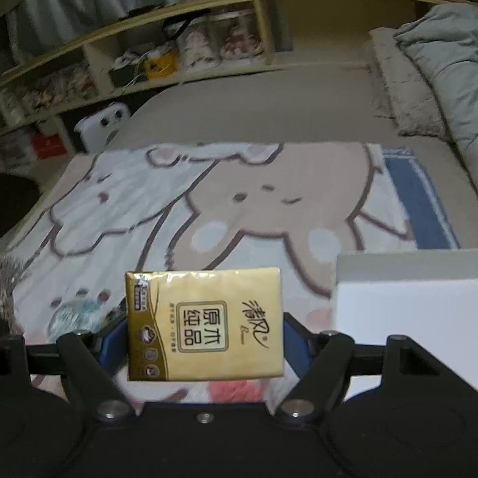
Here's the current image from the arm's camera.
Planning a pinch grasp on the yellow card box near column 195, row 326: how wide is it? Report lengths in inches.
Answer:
1.7 in
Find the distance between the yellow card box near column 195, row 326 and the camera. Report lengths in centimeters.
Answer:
11.7 cm
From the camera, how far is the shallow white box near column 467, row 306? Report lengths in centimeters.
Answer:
27.4 cm
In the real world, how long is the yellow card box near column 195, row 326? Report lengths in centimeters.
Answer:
6.1 cm
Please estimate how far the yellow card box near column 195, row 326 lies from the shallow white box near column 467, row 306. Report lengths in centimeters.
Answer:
35.4 cm
